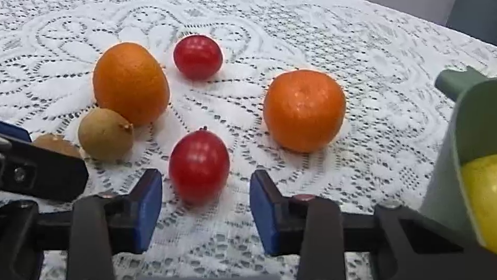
If you traced a finger across the picture starting from its left side, would it hit the round red fruit at column 197, row 55 after the orange at column 305, row 104?
Answer:
no
To drag a cursor across this photo from the orange at column 305, row 104 to the round red fruit at column 197, row 55, which way would you move the mouse, left or right?
Answer:
left
Scanning upward from the bottom edge of the image, which of the round red fruit at column 197, row 55 or the orange at column 305, row 104 do you hit last?
Answer:
the round red fruit
Sliding a ruler held flat across the picture from its top edge downward, which of the round red fruit at column 197, row 55 or the orange at column 305, row 104 does the ruler reach first?
Answer:
the round red fruit
